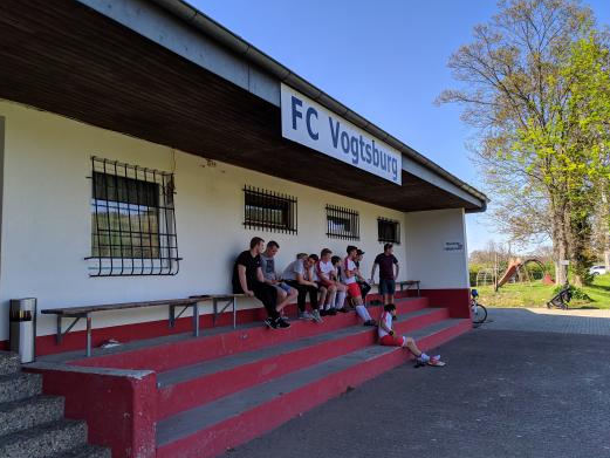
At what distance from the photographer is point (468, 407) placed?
5610 millimetres

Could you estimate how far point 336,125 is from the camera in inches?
225

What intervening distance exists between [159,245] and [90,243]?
1046 mm

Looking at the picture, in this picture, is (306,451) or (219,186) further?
(219,186)

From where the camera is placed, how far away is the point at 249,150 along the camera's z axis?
6721mm

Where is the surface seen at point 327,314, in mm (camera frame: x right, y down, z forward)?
(388, 1491, 8560)

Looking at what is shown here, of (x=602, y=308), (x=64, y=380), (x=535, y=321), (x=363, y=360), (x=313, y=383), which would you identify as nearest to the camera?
(x=64, y=380)

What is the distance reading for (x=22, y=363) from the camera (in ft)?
13.6

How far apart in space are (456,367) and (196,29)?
252 inches

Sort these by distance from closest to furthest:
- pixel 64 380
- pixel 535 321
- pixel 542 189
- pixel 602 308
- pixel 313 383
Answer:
pixel 64 380
pixel 313 383
pixel 535 321
pixel 602 308
pixel 542 189

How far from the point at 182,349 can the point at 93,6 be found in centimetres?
356

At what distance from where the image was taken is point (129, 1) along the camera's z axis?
331 cm

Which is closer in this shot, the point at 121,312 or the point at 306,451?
the point at 306,451

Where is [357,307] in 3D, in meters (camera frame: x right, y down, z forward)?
(0.98, 1.46, 9.13)

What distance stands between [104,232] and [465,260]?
9.62 metres

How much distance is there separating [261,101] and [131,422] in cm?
304

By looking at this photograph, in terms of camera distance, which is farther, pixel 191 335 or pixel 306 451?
pixel 191 335

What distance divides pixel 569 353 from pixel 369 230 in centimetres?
486

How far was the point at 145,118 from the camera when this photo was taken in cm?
529

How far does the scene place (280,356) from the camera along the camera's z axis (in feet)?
19.8

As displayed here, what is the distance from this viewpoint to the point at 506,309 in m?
17.0

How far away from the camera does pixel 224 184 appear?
24.1ft

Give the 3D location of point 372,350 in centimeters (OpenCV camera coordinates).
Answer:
(108, 193, 778)
